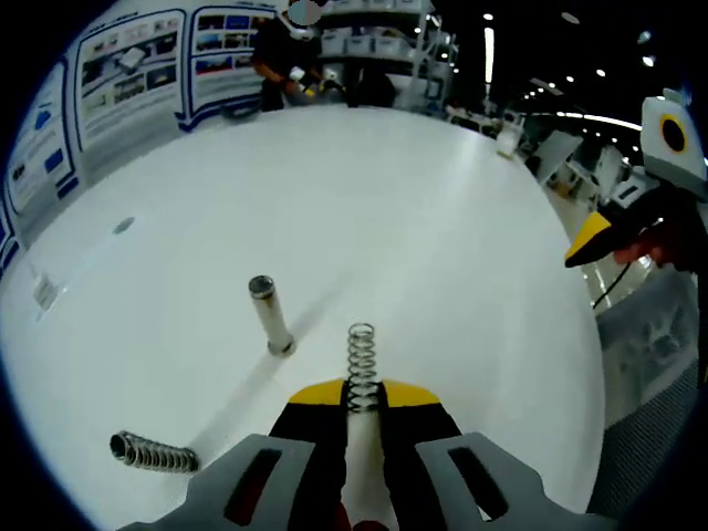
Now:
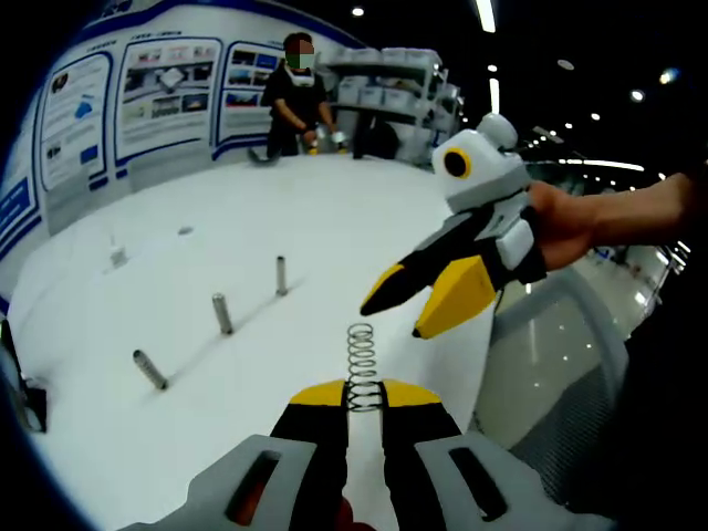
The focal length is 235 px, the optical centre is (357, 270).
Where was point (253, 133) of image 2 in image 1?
[232, 97]
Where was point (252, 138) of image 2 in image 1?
[231, 102]
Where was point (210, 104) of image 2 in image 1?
[179, 75]
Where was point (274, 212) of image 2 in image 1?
[255, 170]
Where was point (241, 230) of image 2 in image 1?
[200, 207]
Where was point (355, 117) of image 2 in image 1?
[342, 70]
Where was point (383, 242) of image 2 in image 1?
[438, 203]
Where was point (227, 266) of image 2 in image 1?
[170, 286]
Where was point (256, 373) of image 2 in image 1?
out of view
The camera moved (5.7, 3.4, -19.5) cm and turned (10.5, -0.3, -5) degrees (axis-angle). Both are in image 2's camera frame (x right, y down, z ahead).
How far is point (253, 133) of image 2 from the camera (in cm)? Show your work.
In image 1: (232, 97)
Lens distortion: too large to triangulate
Depth by eye ~ 195.8 cm
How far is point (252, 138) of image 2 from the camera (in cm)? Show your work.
In image 1: (231, 102)
Lens distortion: too large to triangulate
Depth by eye ~ 199.4 cm
